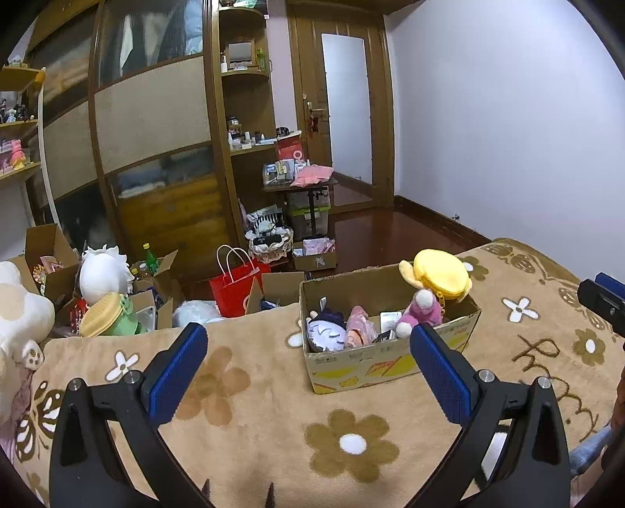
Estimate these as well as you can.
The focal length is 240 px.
Question: How far away from the viewer does the pink plush at 420,312 sit (centimetres)? Answer in JSON.
Answer: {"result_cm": 24.8}

Question: At which pixel can you see a red paper bag, and how far away, in centimetres? Answer in JSON.
Answer: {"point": [234, 285], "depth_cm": 84.4}

Question: Need to know the nearer one: the surface at 266,218 or the surface at 286,421. Answer in JSON.
Answer: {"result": "surface at 286,421"}

Question: Any beige flowered blanket in view? Answer in JSON.
Answer: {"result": true}

Question: Where in the image can you see the white-haired plush? Answer in JSON.
Answer: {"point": [103, 273]}

